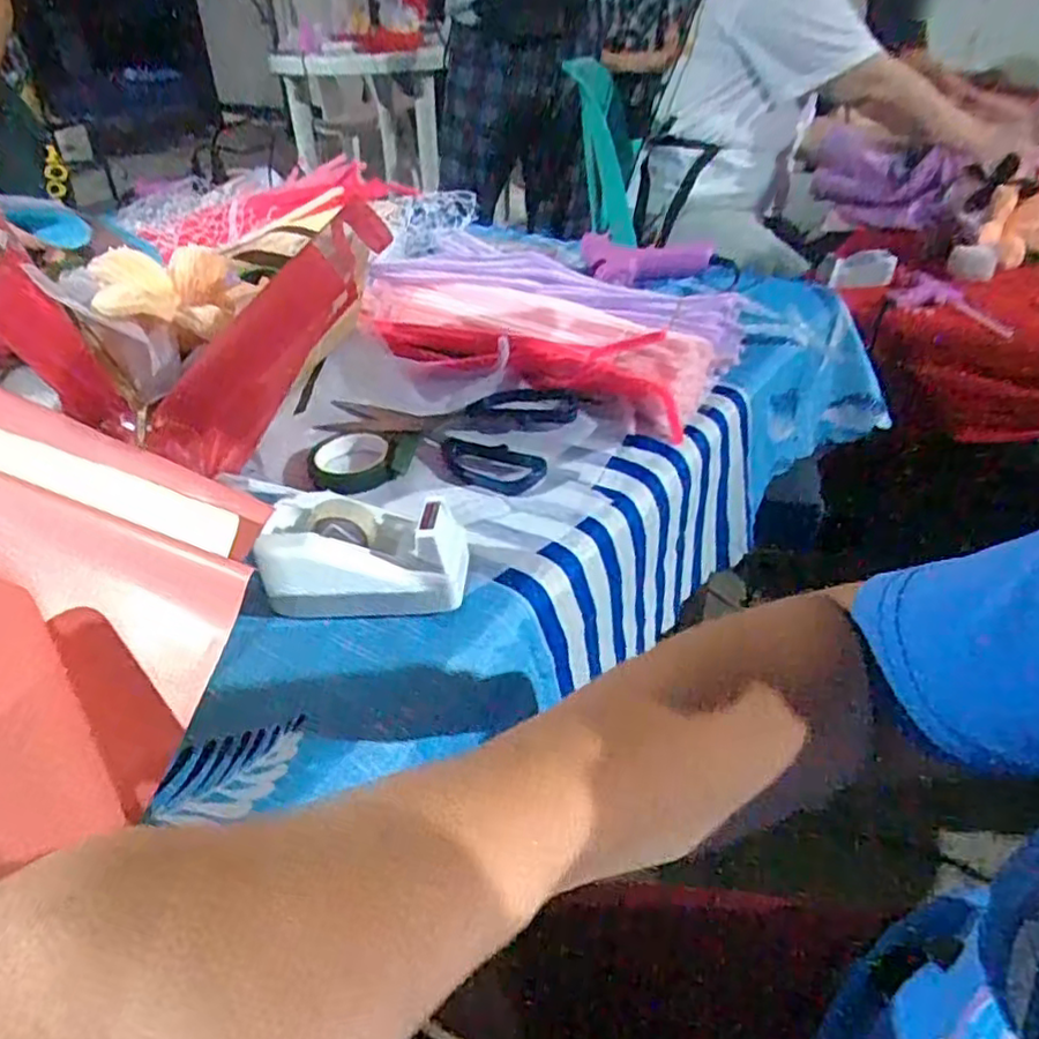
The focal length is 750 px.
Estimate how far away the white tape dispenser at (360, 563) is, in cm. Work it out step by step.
Edge pixels: (251, 554), (469, 554)
Actual size ≈ 11.0 cm
Size in the image = 469 - 251 = 218 px
Depth = focal length × actual size / size in the image = 750 × 11.0 / 218 = 37.8 cm
